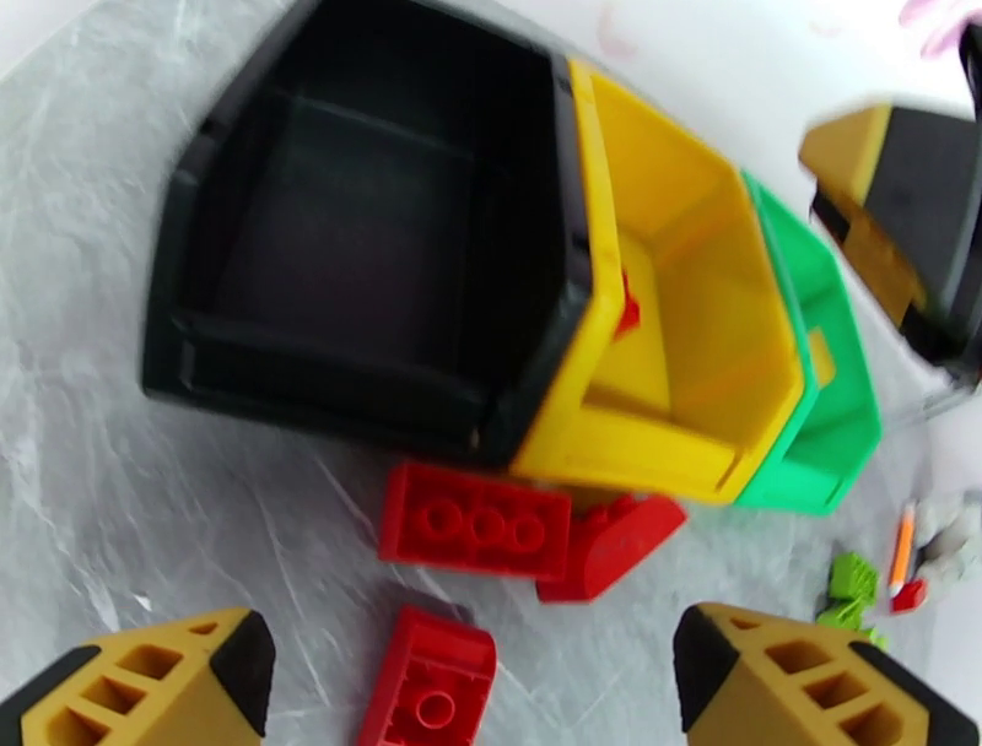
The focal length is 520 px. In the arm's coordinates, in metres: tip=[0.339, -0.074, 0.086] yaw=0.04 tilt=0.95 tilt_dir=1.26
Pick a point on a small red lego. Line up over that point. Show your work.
Small red lego: at (621, 531)
Spot straight below the gripper: (374, 613)
Offset right in the picture ≈ 0.082 m
Offset up in the picture ≈ 0.029 m
Picture right, in the arm's axes = (cos(yaw), sin(yaw)) = (cos(0.04), sin(0.04)) = (0.999, 0.040)
Picture up, in the arm's axes = (-sin(yaw), cos(yaw)) = (-0.040, 0.999)
Move = offset right × picture right + offset up × picture up = 0.082 × (0.999, 0.040) + 0.029 × (-0.040, 0.999) = (0.081, 0.032) m
New position = tip + move = (0.339, -0.074) + (0.081, 0.032) = (0.420, -0.042) m
Length of the move = √(0.081² + 0.032²) = 0.087 m
Already lined up (within 0.02 m)? 0.087 ≥ 0.02, so no
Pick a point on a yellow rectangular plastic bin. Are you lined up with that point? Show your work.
Yellow rectangular plastic bin: at (673, 405)
Spot straight below the gripper: (374, 613)
Offset right in the picture ≈ 0.149 m
Offset up in the picture ≈ 0.097 m
Picture right, in the arm's axes = (cos(yaw), sin(yaw)) = (cos(0.04), sin(0.04)) = (0.999, 0.040)
Picture up, in the arm's axes = (-sin(yaw), cos(yaw)) = (-0.040, 0.999)
Move = offset right × picture right + offset up × picture up = 0.149 × (0.999, 0.040) + 0.097 × (-0.040, 0.999) = (0.145, 0.103) m
New position = tip + move = (0.339, -0.074) + (0.145, 0.103) = (0.484, 0.029) m
Length of the move = √(0.145² + 0.103²) = 0.178 m
Lined up (within 0.02 m)? 0.178 ≥ 0.02, so no
